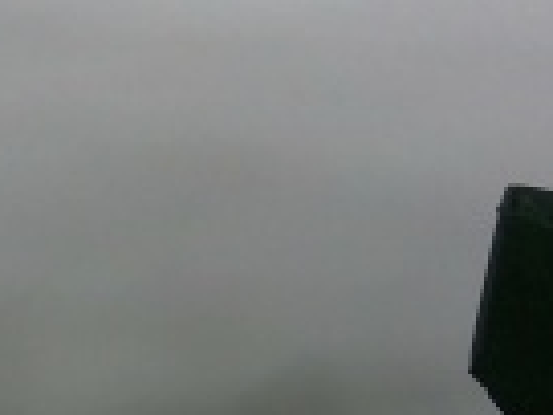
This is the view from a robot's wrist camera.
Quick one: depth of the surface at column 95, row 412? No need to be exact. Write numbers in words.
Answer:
eighteen centimetres
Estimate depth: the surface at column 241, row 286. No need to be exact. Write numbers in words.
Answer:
twenty-one centimetres
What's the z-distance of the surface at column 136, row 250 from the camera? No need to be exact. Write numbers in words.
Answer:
twenty-one centimetres
